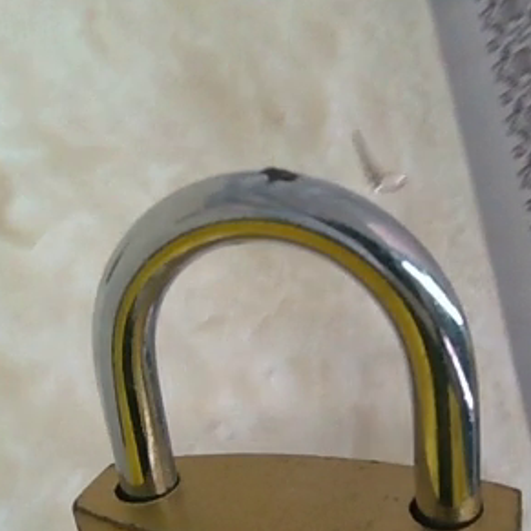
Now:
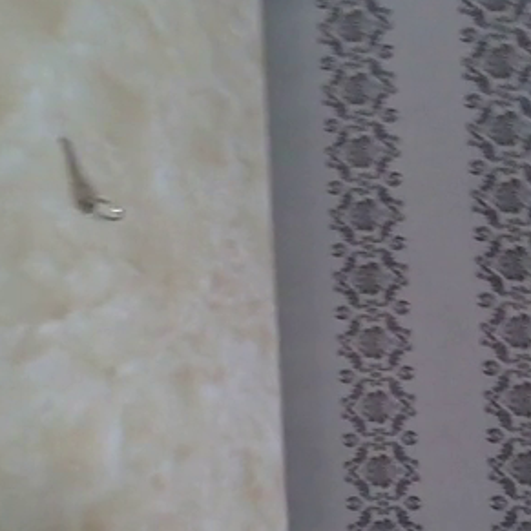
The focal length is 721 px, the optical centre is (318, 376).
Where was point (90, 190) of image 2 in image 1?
[375, 170]
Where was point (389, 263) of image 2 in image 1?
out of view
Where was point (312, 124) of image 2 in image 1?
[487, 101]
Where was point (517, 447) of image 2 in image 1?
out of view
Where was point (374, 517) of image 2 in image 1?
out of view
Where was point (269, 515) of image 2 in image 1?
[520, 437]
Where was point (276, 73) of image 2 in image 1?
[448, 66]
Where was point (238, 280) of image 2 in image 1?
[464, 238]
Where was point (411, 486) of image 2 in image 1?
out of view
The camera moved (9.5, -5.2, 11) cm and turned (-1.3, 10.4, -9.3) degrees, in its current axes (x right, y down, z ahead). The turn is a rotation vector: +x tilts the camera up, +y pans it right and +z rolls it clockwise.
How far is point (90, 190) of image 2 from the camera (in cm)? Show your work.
Match in image 1: (375, 170)
Lens distortion: small
With the camera's turn undone = (375, 170) rotated by (1.3, -10.4, 9.3) degrees = (278, 154)
Shift in x = 278 - 90 = 188 px
Pixels from centre = 278 - 318 = -40 px
Depth = (focal length * move right - pixels from centre * move ahead) / shift = (721 * 9.5 - (-40) * 11) / 188 = (6849.5 - (-440)) / 188 = 7289.5 / 188 = 38.8 cm
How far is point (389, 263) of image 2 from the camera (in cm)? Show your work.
Match in image 1: out of view, so can't triangulate
Depth by eye: about 66.4 cm
